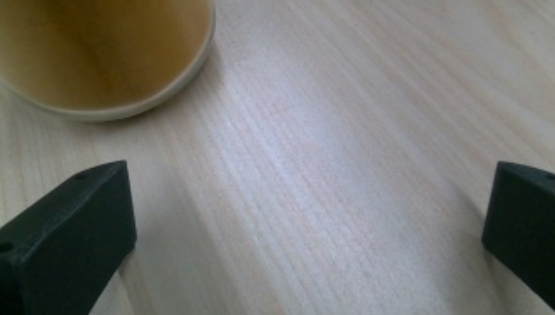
[request] Is the surface at 194,126 in excess of 0.2 m from the lens?
[reply] no
[request] Distance of the surface at 94,17 from the lens? I need it in m. A rough figure will do.
[reply] 0.11 m
[request] Work out how far the surface at 308,133 is from the surface at 94,17. I need it in m. A rough figure will do.
[reply] 0.08 m
[request] need distance the surface at 139,4 to the surface at 517,72
I need it in m. A rough figure will do.
[reply] 0.16 m
[request] Can you tell if the surface at 139,4 is closer to the camera than the surface at 517,72?
[reply] yes
[request] How much distance separates the camera from the surface at 363,166? I need it in m. A rough figure will do.
[reply] 0.14 m
[request] camera to the surface at 478,52 distance pls
I need it in m. A rough figure will do.
[reply] 0.17 m
[request] How far does the camera sit from the surface at 308,133? I need it in m. A rough figure will do.
[reply] 0.14 m
